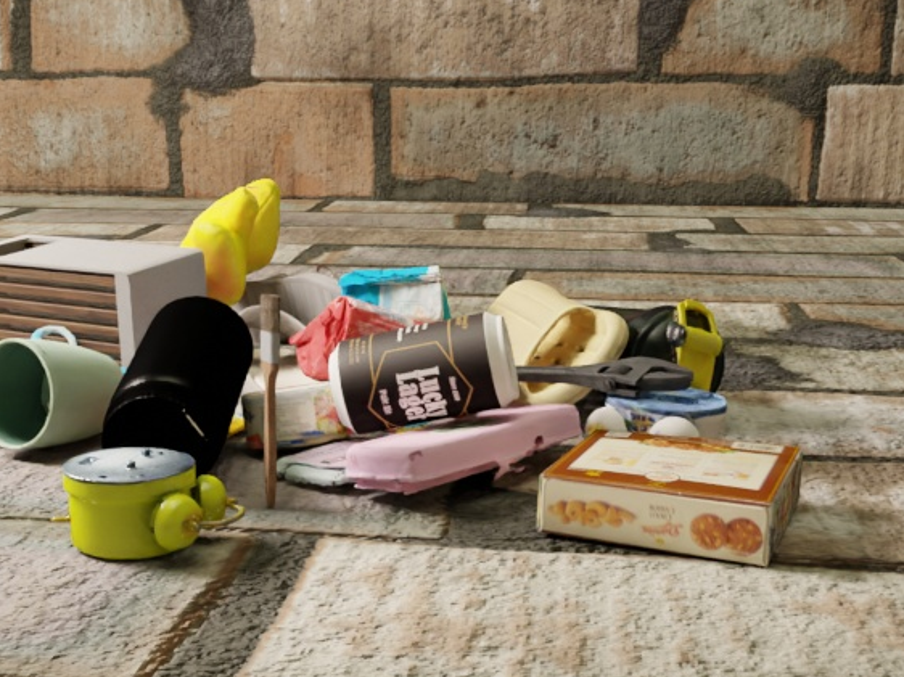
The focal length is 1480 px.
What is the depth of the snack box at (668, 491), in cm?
96.3
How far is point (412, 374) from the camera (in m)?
1.044
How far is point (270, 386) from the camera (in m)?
0.986
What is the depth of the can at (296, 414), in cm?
114.1
